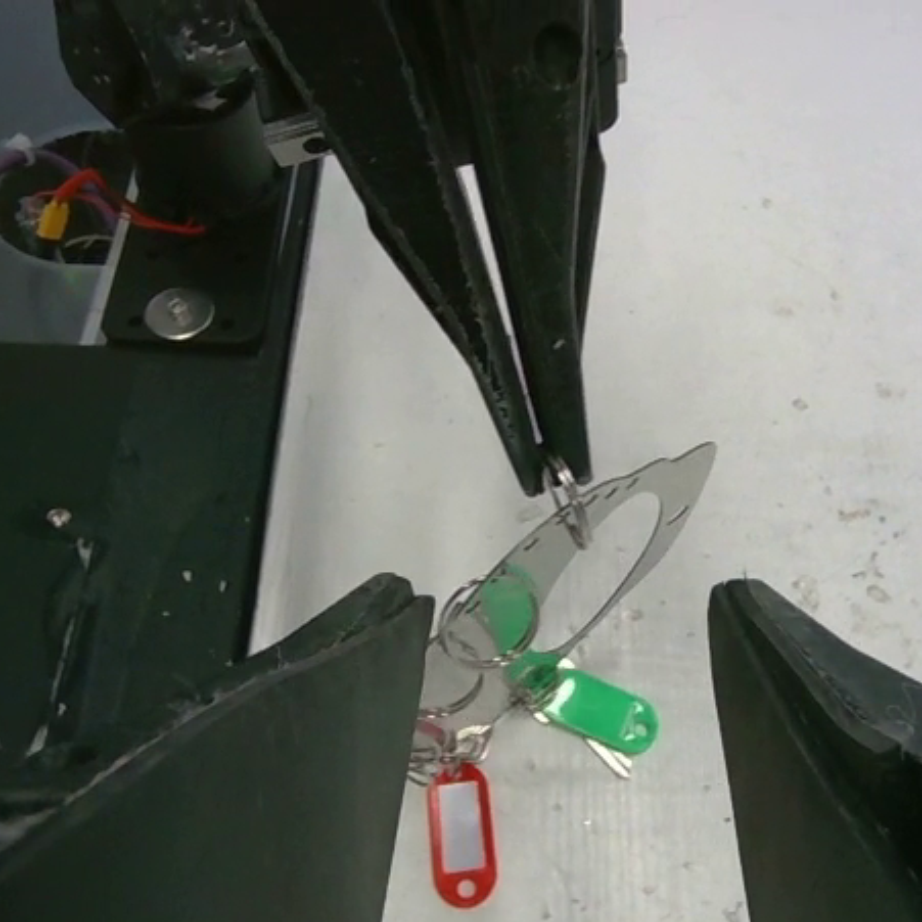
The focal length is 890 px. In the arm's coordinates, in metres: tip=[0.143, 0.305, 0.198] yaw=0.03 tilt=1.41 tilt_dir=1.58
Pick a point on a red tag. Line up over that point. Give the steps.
Red tag: at (458, 798)
Where the gripper would land: (511, 823)
Offset right in the picture ≈ -0.019 m
Offset up in the picture ≈ 0.009 m
Picture right, in the arm's axes = (cos(yaw), sin(yaw)) = (cos(0.03), sin(0.03)) = (1.000, 0.030)
Picture up, in the arm's axes = (-sin(yaw), cos(yaw)) = (-0.030, 1.000)
Move = offset right × picture right + offset up × picture up = -0.019 × (1.000, 0.030) + 0.009 × (-0.030, 1.000) = (-0.019, 0.008) m
New position = tip + move = (0.143, 0.305) + (-0.019, 0.008) = (0.124, 0.313) m
Length of the move = √((-0.019)² + 0.008²) = 0.021 m
Already lined up (within 0.02 m)? 0.021 ≥ 0.02, so no
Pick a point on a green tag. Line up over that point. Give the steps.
Green tag: at (591, 706)
Where the gripper would land: (511, 823)
Offset right in the picture ≈ 0.029 m
Offset up in the picture ≈ 0.042 m
Picture right, in the arm's axes = (cos(yaw), sin(yaw)) = (cos(0.03), sin(0.03)) = (1.000, 0.030)
Picture up, in the arm's axes = (-sin(yaw), cos(yaw)) = (-0.030, 1.000)
Move = offset right × picture right + offset up × picture up = 0.029 × (1.000, 0.030) + 0.042 × (-0.030, 1.000) = (0.028, 0.043) m
New position = tip + move = (0.143, 0.305) + (0.028, 0.043) = (0.171, 0.348) m
Length of the move = √(0.028² + 0.043²) = 0.051 m
Already lined up (within 0.02 m)? 0.051 ≥ 0.02, so no
